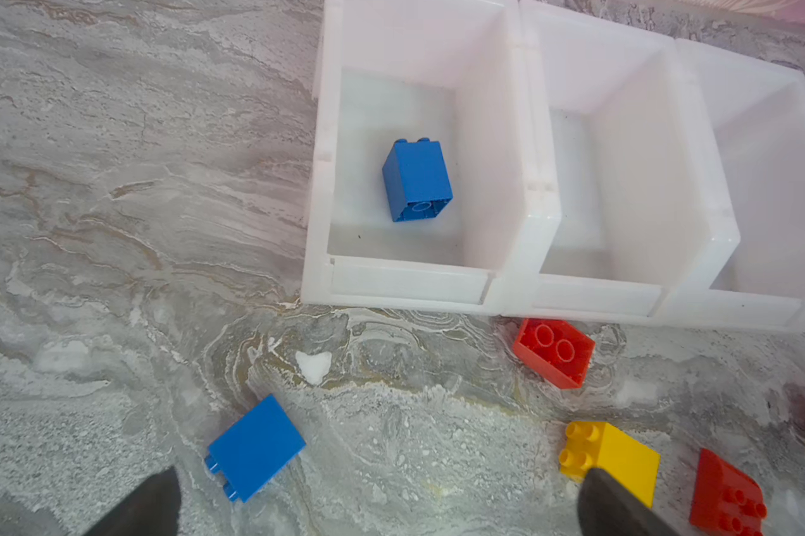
Q1. If the box drawn around the blue square lego @ (259, 444) is expanded until it covers the small blue brick @ (414, 168) too, which vertical edge of the box stays where it was, the left or right one?
(a) left
(b) right
A1. a

Q2. If the arm slides the blue square lego @ (259, 444) to the left in the image, does that move it away from or toward the small blue brick @ (414, 168)?
(a) toward
(b) away from
A2. b

